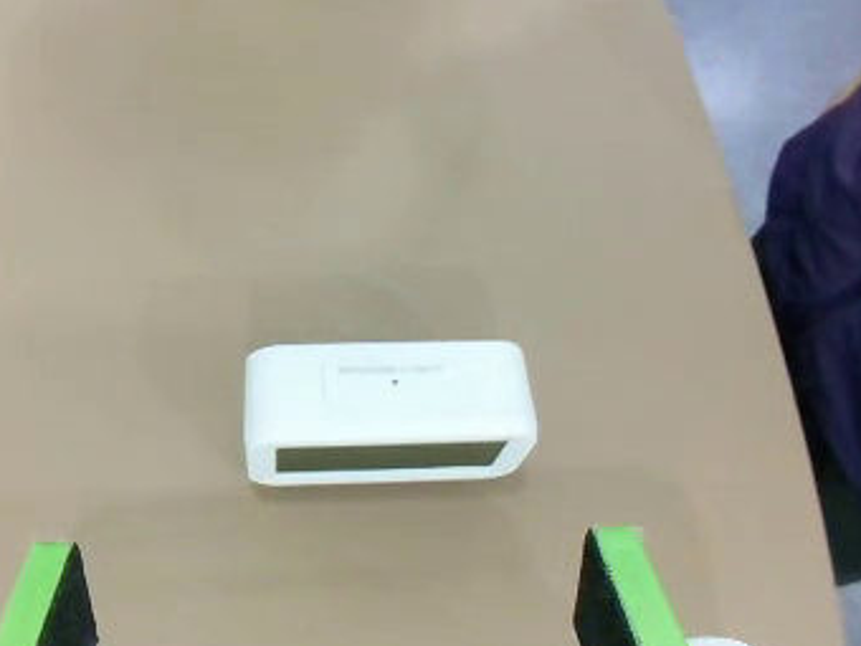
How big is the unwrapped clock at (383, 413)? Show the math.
True size ≈ 13.2 cm
Opposite edges: (243, 416), (535, 410)
Apparent size = sqrt((535 - 243)^2 + (416 - 410)^2) = 292 px
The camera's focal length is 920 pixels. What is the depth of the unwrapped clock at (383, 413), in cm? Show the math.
Distance from the camera = focal length * true size / apparent size = 920 * 13.2 / 292 = 41.6 cm
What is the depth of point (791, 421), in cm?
49.0
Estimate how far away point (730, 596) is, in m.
0.443
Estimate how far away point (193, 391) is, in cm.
48.3
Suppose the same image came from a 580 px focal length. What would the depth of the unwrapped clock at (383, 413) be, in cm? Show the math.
Distance from the camera = focal length * true size / apparent size = 580 * 13.2 / 292 = 26.2 cm
